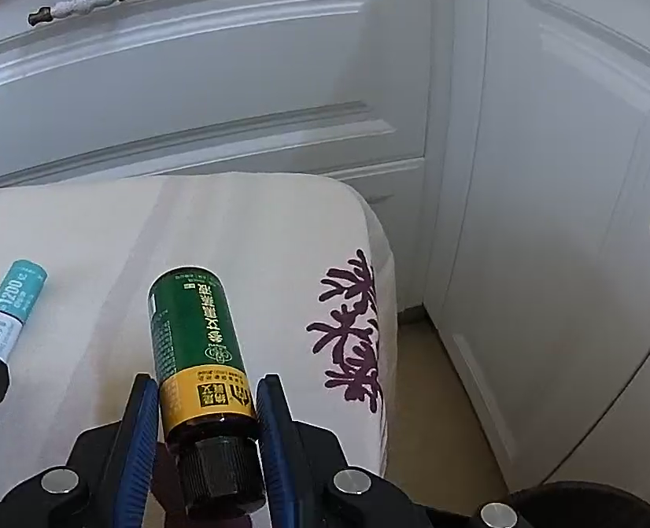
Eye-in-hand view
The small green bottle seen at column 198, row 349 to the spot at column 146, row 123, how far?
46.2 cm
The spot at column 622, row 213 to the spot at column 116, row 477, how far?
43.3 cm
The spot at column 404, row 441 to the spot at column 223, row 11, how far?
67.1 cm
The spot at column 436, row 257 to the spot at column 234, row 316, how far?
64.0 cm
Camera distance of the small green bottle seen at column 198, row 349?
11.7 cm
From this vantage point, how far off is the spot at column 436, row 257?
78.8 cm
